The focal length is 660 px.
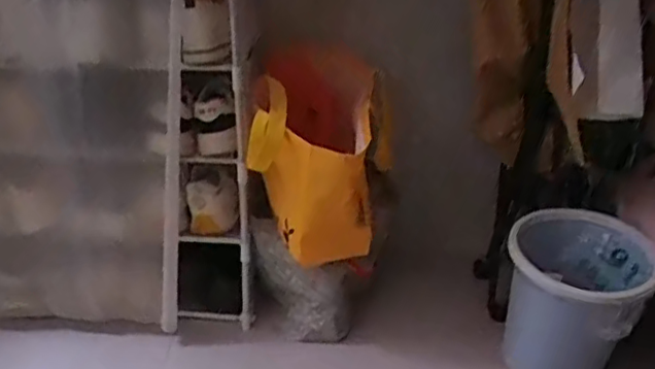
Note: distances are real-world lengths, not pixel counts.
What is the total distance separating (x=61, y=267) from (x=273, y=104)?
0.497 metres

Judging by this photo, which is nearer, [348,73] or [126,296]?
[348,73]

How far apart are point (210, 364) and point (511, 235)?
0.590 m

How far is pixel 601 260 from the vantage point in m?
1.204

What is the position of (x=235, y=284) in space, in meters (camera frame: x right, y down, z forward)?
(-0.172, 0.187, 1.222)

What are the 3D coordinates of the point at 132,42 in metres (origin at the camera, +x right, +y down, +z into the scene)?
(-0.290, -0.211, 0.975)

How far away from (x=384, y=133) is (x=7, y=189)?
640 millimetres

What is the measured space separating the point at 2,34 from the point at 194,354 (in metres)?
0.634

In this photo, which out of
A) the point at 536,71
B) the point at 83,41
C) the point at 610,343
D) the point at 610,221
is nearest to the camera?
the point at 536,71

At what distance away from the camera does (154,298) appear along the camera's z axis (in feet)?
3.871

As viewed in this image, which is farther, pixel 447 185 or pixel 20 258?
pixel 20 258

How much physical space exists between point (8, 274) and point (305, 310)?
21.34 inches

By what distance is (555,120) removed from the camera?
101.1 centimetres

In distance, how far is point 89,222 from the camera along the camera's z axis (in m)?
1.113

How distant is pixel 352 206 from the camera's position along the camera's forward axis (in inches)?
42.07

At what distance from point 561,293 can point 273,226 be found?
0.490m

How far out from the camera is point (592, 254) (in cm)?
120.4

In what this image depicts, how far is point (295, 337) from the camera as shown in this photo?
124.8cm

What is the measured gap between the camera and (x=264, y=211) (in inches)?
44.74

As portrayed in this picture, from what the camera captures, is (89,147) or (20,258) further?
(20,258)

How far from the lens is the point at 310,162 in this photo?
3.332 ft

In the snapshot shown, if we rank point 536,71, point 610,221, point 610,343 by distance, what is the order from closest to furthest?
point 536,71 < point 610,343 < point 610,221

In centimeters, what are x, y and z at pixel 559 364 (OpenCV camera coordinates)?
(39.8, 30.8, 112.3)
